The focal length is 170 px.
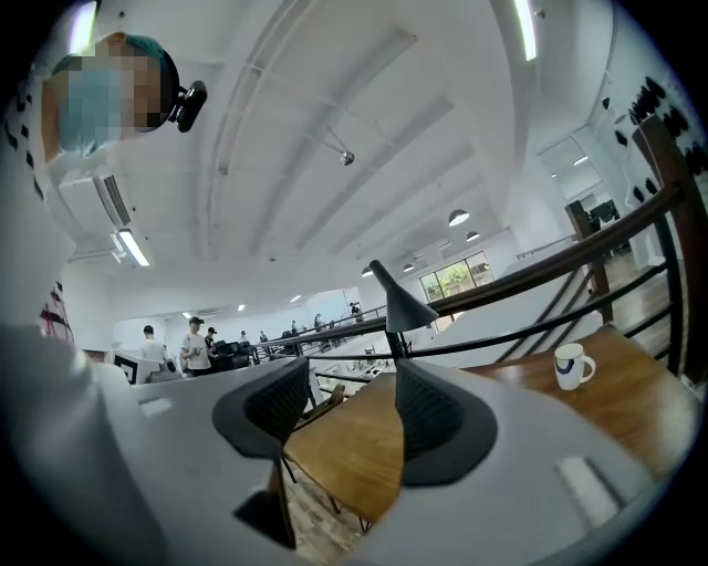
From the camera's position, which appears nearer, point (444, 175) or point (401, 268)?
point (444, 175)

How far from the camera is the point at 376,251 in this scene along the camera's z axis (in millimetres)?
6794

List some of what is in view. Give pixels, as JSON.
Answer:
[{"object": "lamp", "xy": [401, 311]}]

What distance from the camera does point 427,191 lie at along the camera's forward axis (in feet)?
13.58

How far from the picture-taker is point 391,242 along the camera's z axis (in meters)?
6.34

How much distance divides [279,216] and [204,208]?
5.535 ft

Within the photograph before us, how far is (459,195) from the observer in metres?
4.36

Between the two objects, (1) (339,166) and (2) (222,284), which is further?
(2) (222,284)

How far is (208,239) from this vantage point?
129.62 inches

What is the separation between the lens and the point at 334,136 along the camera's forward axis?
2188mm

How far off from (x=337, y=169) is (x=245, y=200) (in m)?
2.02

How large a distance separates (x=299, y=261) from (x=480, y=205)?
6.84 metres

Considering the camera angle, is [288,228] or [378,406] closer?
[378,406]

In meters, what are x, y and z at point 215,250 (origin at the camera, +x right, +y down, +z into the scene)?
(-3.720, -0.792, 3.835)

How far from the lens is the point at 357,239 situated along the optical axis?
5609mm

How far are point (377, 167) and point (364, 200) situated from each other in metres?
1.01

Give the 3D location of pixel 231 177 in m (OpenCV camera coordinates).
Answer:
(-2.100, -1.805, 2.320)

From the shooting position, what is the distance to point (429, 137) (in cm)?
261.1
